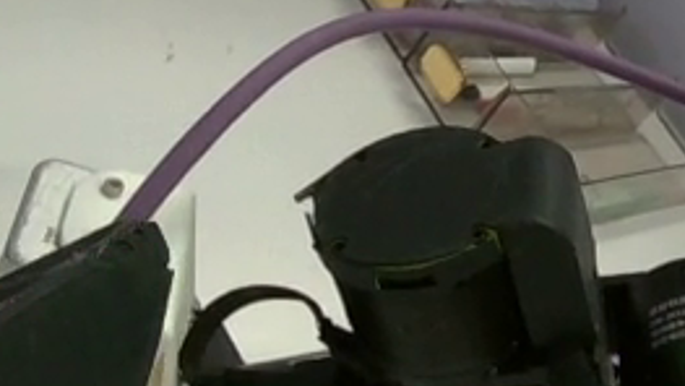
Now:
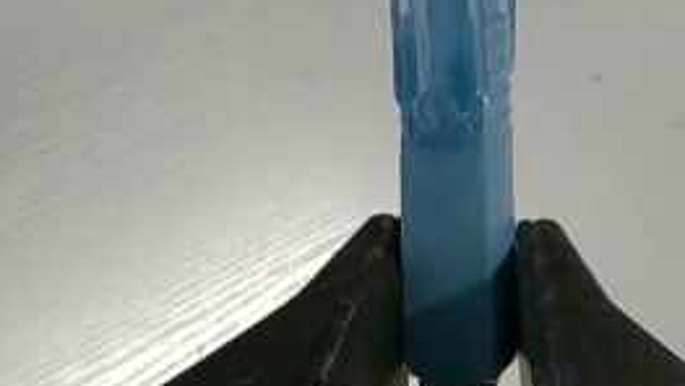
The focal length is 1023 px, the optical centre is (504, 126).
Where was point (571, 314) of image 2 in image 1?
on the gripper
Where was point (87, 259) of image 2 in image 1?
hidden
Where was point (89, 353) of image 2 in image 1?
out of view
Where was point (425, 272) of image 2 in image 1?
on the gripper
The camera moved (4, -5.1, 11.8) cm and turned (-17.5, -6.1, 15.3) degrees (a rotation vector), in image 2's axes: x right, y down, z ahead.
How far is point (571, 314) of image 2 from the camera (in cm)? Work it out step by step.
Match in image 1: it moves with the camera, so can't triangulate
Estimated depth ≈ 10.1 cm
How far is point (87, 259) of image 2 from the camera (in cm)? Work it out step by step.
Match in image 1: hidden, so can't triangulate
Estimated depth ≈ 35.5 cm
